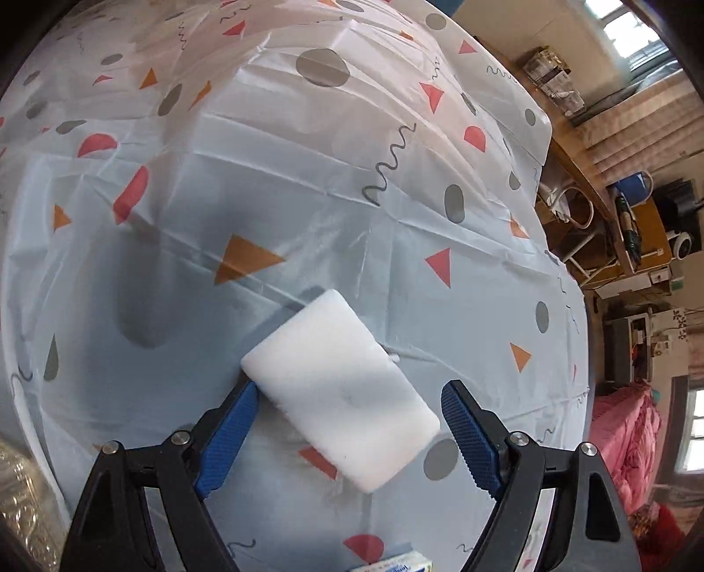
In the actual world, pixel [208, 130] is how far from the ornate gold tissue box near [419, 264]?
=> This photo doesn't show any ornate gold tissue box.
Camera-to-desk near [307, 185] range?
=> Approx. 0.124 m.
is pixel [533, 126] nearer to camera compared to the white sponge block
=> No.
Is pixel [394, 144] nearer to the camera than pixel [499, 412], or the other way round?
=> Pixel [394, 144].
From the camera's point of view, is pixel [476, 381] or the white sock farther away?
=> I can't find the white sock in this picture.
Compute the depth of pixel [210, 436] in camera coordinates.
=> Approx. 0.072 m.
